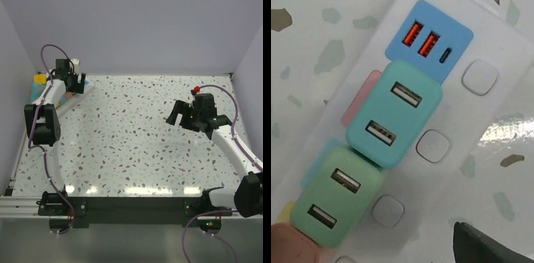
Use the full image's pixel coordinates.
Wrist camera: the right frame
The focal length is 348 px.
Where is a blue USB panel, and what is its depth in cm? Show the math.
Pixel: (428, 42)
Endpoints: (401, 26), (456, 62)
Apparent size = sqrt((456 - 401)^2 + (62 - 26)^2) = 66 px
True size: about 3.3 cm
Distance = focal length * true size / apparent size = 348 * 3.3 / 66 = 17.4 cm
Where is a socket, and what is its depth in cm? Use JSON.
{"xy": [417, 184], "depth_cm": 18.5}
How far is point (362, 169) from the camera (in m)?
0.141
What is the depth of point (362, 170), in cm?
14.1
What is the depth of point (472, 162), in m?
0.209
